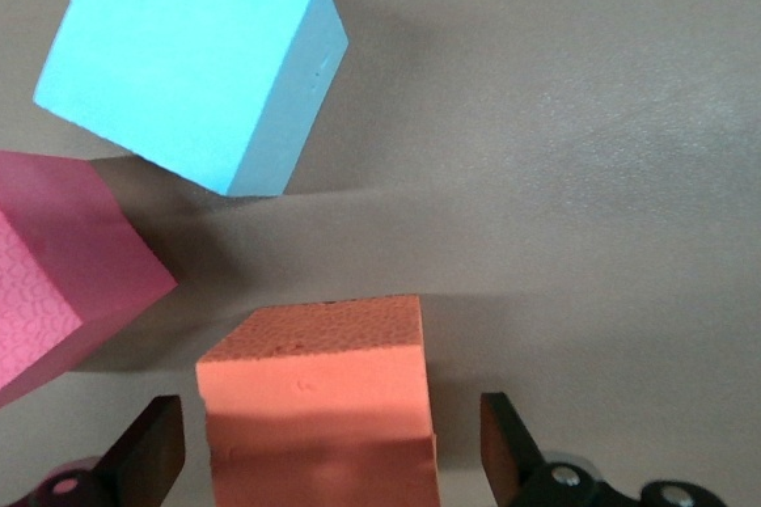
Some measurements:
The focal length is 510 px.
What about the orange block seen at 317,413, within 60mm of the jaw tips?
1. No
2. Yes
2
